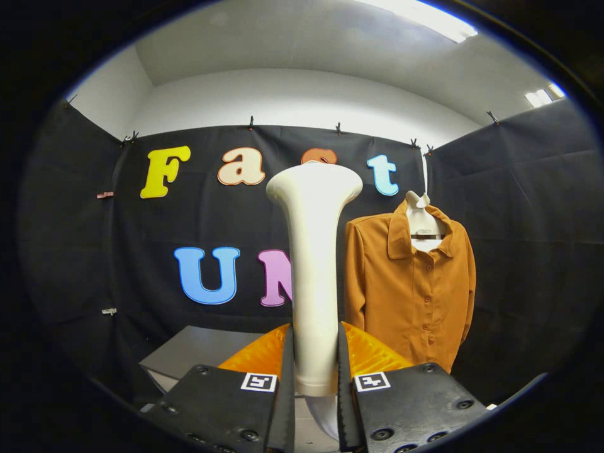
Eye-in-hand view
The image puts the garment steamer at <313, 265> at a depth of 13.0 cm.
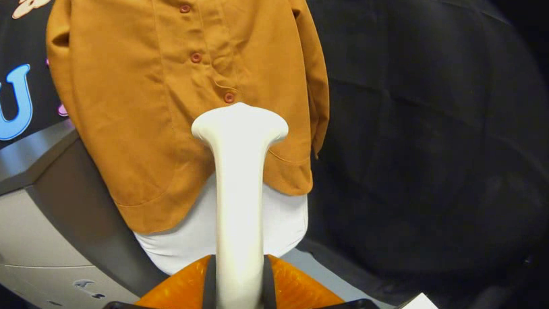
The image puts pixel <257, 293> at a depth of 10.5 cm.
